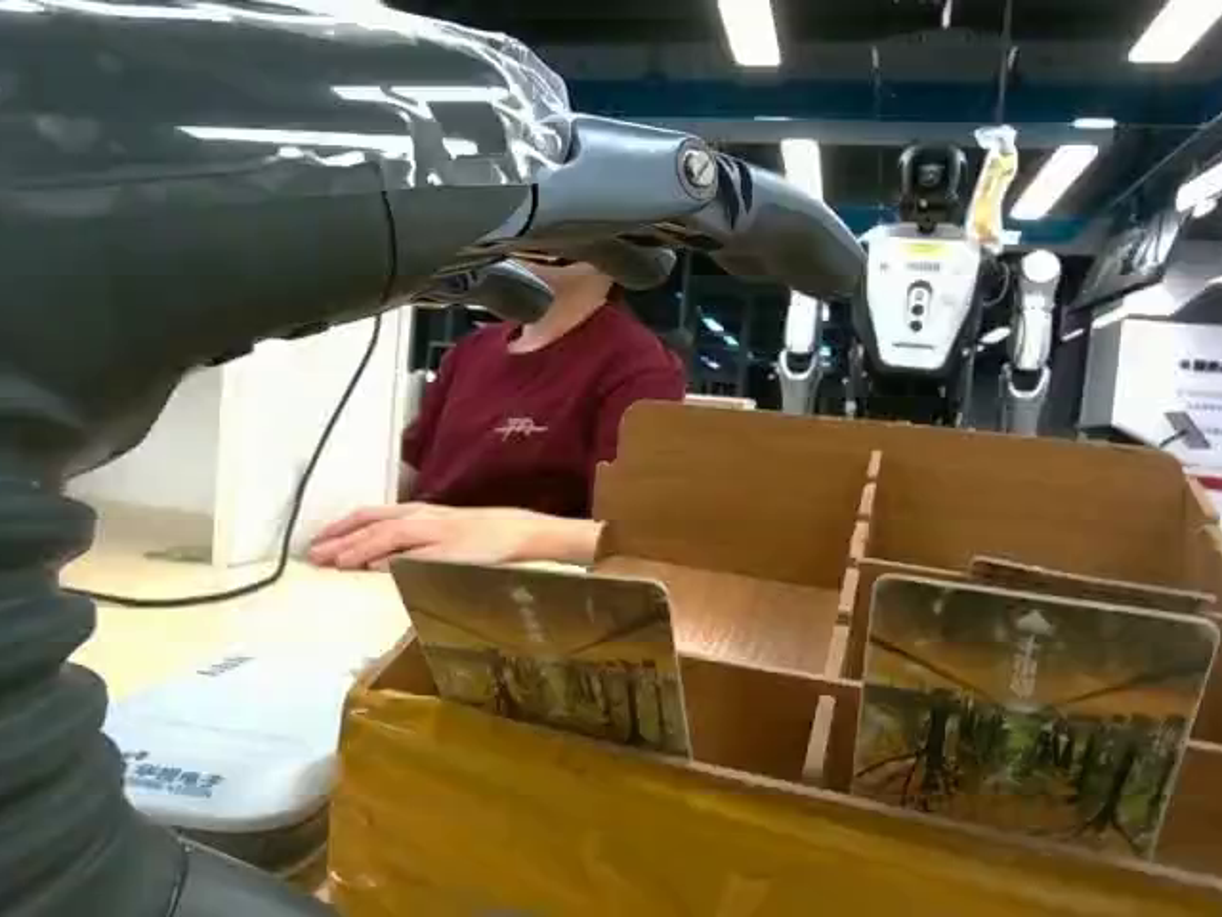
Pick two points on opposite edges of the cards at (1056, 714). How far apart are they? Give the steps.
Physical size ~ 5.7 cm
Endpoints: (862, 675), (1186, 740)
Size in the image = sqrt((1186 - 862)**2 + (740 - 675)**2) = 330 px
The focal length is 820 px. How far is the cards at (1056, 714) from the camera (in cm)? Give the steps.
Distance = focal length * physical size / size in the image = 820 * 5.7 / 330 = 14.2 cm
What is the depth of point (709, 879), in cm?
15.6
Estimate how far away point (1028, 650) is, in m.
0.14
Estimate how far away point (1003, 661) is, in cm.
14.7
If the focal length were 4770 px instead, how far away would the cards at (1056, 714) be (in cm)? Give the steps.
Distance = focal length * physical size / size in the image = 4770 * 5.7 / 330 = 82.4 cm
